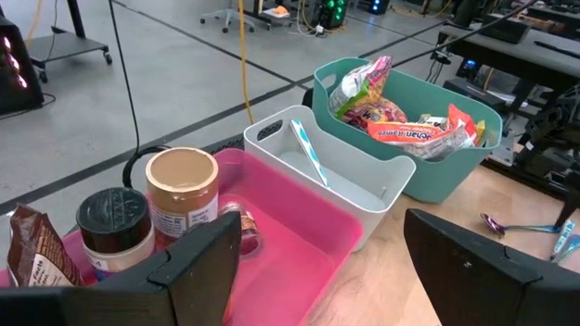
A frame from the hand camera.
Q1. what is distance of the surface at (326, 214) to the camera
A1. 322 millimeters

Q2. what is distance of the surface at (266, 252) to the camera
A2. 334 millimeters

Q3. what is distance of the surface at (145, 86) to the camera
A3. 2301 millimeters

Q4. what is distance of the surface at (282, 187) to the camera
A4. 345 millimeters

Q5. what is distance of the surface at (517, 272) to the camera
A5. 60 millimeters

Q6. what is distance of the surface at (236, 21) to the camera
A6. 3964 millimeters

